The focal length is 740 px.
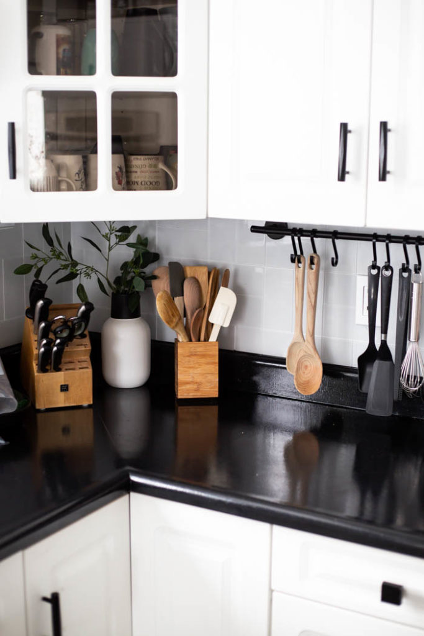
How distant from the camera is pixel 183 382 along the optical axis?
1898mm

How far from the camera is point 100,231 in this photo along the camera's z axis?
2135 mm

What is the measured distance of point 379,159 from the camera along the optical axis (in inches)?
55.4

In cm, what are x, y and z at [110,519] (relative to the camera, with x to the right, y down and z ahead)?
(-20, 39, 144)

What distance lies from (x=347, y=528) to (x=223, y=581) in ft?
0.98

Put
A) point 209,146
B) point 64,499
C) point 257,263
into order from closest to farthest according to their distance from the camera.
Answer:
1. point 64,499
2. point 209,146
3. point 257,263

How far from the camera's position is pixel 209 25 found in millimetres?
1556

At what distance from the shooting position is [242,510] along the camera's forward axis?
1.37 meters

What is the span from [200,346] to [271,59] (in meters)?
0.73

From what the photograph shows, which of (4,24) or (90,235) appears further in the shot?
(90,235)

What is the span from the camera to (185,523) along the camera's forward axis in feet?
4.72

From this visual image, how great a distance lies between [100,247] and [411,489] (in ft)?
3.81

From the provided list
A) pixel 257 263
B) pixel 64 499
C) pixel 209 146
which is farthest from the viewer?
pixel 257 263

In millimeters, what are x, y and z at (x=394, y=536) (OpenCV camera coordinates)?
(309, 370, 1247)

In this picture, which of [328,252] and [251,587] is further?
[328,252]

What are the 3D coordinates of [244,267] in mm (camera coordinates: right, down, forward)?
(86, -135, 1973)

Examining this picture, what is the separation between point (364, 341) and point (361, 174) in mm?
537

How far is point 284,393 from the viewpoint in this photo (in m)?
1.93

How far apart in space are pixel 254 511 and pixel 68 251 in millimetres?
983

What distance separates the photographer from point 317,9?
1438mm

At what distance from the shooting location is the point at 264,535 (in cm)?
137

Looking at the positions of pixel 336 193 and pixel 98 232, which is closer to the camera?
pixel 336 193

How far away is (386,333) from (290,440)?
1.09 feet
